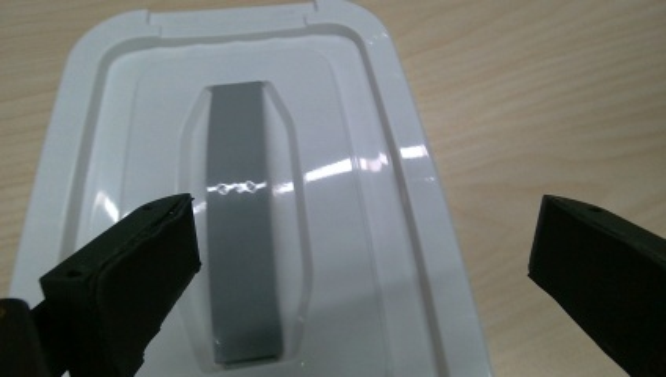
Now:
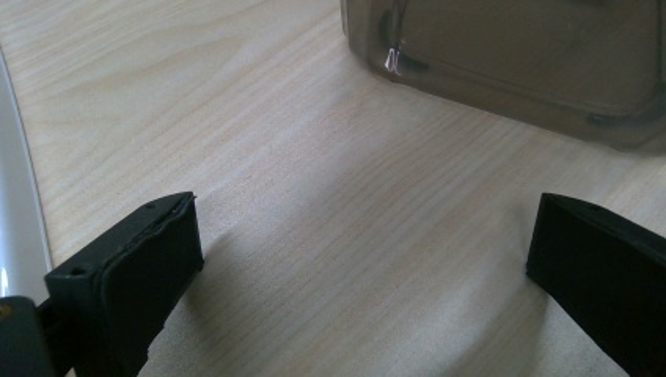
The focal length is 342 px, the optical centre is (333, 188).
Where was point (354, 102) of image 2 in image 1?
out of view
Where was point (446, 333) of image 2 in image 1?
out of view
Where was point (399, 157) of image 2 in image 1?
out of view
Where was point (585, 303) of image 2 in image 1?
on the gripper
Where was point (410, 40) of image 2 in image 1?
out of view
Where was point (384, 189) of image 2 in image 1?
out of view
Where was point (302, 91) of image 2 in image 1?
hidden
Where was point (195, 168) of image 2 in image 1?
hidden
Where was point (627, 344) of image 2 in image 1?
on the gripper
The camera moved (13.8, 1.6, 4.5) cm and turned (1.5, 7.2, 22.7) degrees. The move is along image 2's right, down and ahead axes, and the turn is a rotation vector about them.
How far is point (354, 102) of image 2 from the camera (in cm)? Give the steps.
Same point in image 1: out of view, so can't triangulate
Depth by eye ≈ 12.6 cm
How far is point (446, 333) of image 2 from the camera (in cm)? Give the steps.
Same point in image 1: out of view, so can't triangulate
Depth by eye ≈ 9.3 cm
